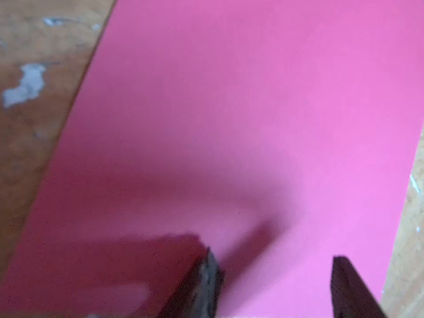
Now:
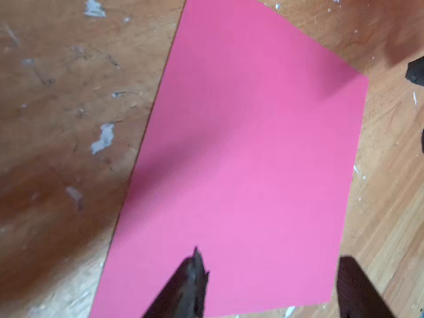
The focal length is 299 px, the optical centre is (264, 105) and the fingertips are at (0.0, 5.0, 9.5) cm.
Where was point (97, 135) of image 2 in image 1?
[15, 79]
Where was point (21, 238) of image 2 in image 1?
out of view
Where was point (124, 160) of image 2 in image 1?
[56, 123]
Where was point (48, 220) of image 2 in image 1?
out of view
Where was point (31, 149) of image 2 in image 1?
out of view
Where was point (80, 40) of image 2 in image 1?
out of view
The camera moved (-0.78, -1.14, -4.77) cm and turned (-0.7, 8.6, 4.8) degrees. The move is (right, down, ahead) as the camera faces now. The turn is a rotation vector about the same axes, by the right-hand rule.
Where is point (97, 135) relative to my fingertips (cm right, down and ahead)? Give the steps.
Match in image 1: (15, 79)
Lens distortion: small
Without the rotation = (15, 79) rotated by (0.7, -8.6, -4.8) degrees = (-75, 97)
Parallax in x = -75 - 97 = -172 px
Pixels from centre = -75 - 264 = -339 px
Depth = (focal length * move right - pixels from centre * move ahead) / parallax = (299 * (-0.78) - (-339) * (-4.77)) / (-172) = (-233.22 - 1617.03) / (-172) = -1850.25 / (-172) = 10.8 cm
Right of the camera = (x - centre x) * depth / focal length = (97 - 264) * 10.8 / 299 = -6.0 cm
Down from the camera = (y - centre y) * depth / focal length = (135 - 105) * 10.8 / 299 = 1.1 cm
From the fingertips = (right, down, depth) - fingertips = (-6.0, 1.1, 10.8) - (0.0, 5.0, 9.5) = (-6.0, -3.9, 1.3) cm
Would closing now pinch that exact spot? no
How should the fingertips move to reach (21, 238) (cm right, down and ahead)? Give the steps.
Match in image 1: out of view, so can't triangulate
Depth ≈ 9.4 cm
Right of the camera ≈ -7.6 cm
Down from the camera ≈ 3.9 cm
From the fingertips = (right, down, depth) - fingertips = (-7.6, 3.9, 9.4) - (0.0, 5.0, 9.5) = (-7.6, -1.1, -0.1) cm
Would closing now pinch that exact spot? no
